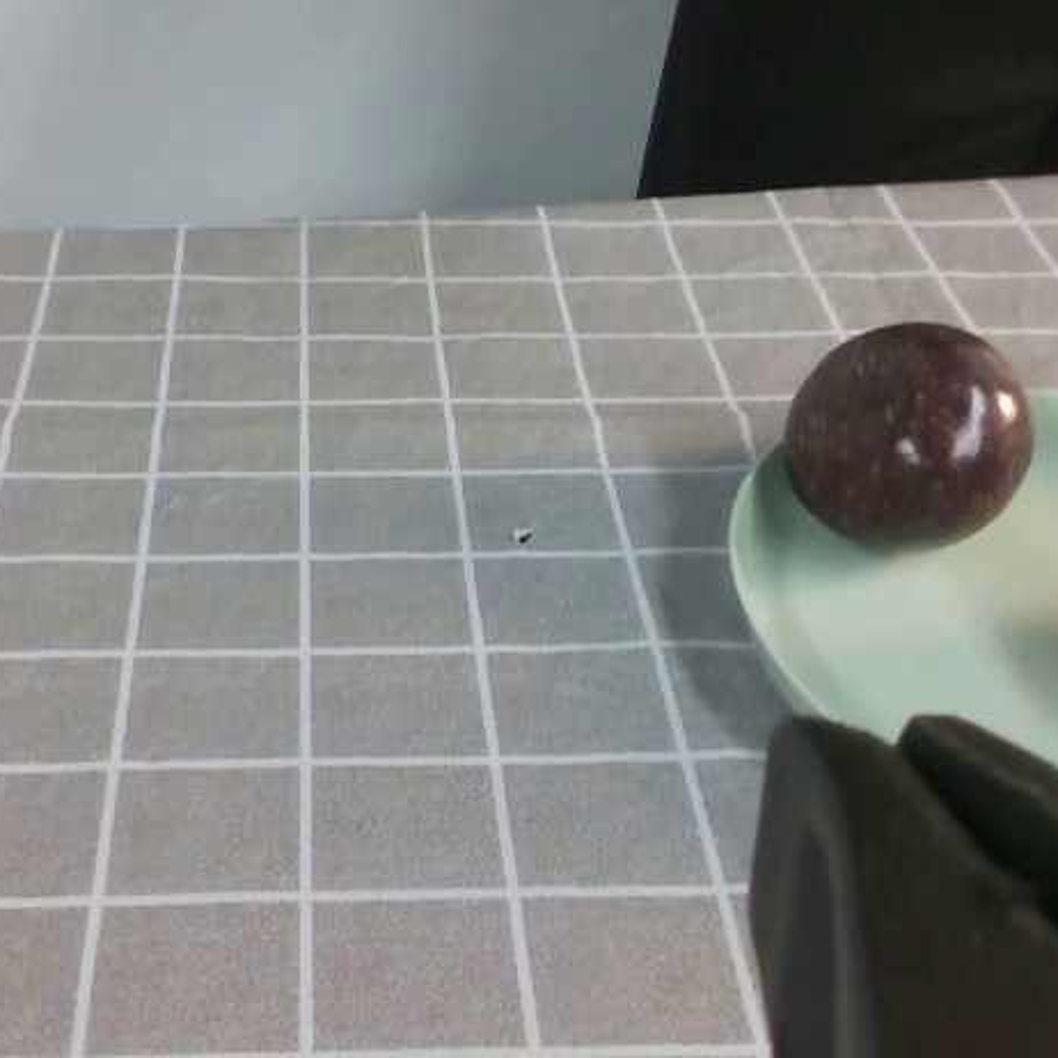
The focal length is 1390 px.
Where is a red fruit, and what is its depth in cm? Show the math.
Location: (905, 436)
Opposite edges: (909, 324), (909, 548)
Apparent size = 548 - 324 = 224 px
Physical size ~ 6.4 cm
Depth = focal length * physical size / apparent size = 1390 * 6.4 / 224 = 39.7 cm
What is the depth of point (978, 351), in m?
0.39
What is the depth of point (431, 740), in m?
0.37
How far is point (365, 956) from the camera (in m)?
0.32
